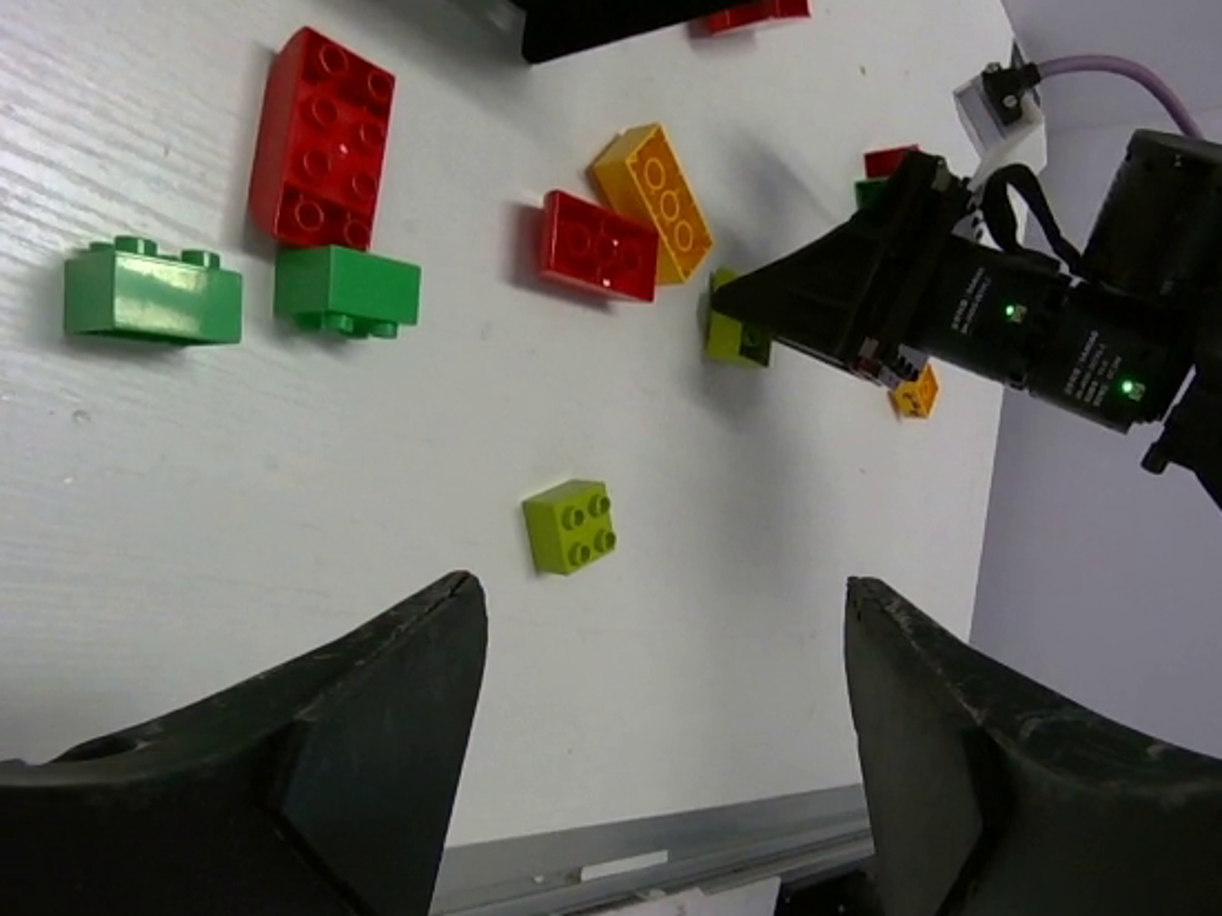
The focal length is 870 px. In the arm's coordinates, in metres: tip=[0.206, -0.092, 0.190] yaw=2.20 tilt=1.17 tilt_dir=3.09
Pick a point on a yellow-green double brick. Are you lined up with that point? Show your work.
Yellow-green double brick: pixel (568, 520)
Spot straight below the gripper: (161, 522)
Offset right in the picture ≈ 0.145 m
Offset up in the picture ≈ -0.012 m
Picture right, in the arm's axes = (cos(yaw), sin(yaw)) = (cos(2.20), sin(2.20)) = (-0.589, 0.808)
Picture up, in the arm's axes = (-sin(yaw), cos(yaw)) = (-0.808, -0.589)
Move = offset right * picture right + offset up * picture up = 0.145 * (-0.589, 0.808) + (-0.012) * (-0.808, -0.589) = (-0.076, 0.124) m
New position = tip + move = (0.206, -0.092) + (-0.076, 0.124) = (0.130, 0.032) m
Length of the move = sqrt((-0.076)^2 + 0.124^2) = 0.145 m
Lined up (within 0.02 m)? 0.145 >= 0.02, so no
